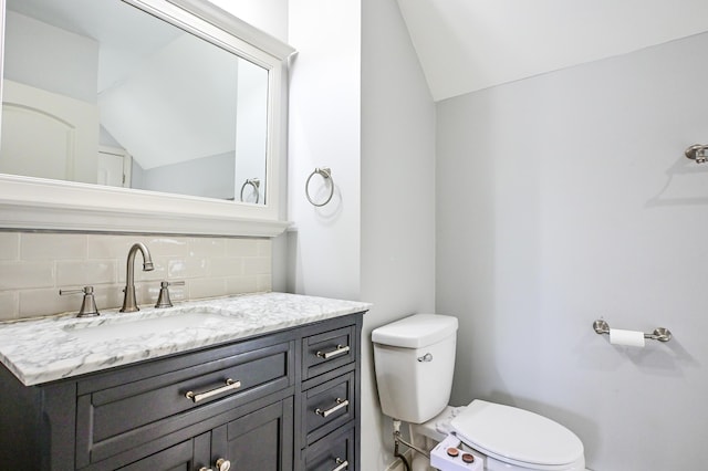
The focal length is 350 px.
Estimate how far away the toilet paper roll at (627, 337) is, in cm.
141.5
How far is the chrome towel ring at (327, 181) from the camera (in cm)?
153.7
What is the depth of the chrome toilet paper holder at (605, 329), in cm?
140.8
